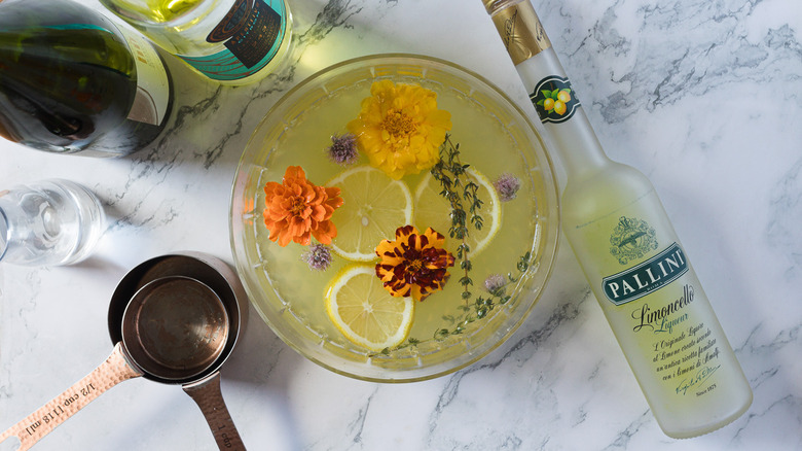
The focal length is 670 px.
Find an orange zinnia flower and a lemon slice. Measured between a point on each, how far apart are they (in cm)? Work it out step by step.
Orange zinnia flower: pixel (299, 209), depth ≈ 42.4 cm
Lemon slice: pixel (368, 211), depth ≈ 46.0 cm
Offset in the image plane ≈ 4.2 cm
Depth offset = 46.0 - 42.4 = 3.6 cm
Distance = √(offset in the image plane² + depth offset²) = √(4.2² + 3.6²) = 5.5 cm
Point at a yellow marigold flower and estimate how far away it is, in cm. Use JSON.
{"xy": [400, 128], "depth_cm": 43.4}
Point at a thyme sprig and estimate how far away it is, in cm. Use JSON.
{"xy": [458, 202], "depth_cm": 45.3}
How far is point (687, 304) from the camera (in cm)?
42.3
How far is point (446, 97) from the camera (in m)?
0.467
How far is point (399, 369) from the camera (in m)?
0.458
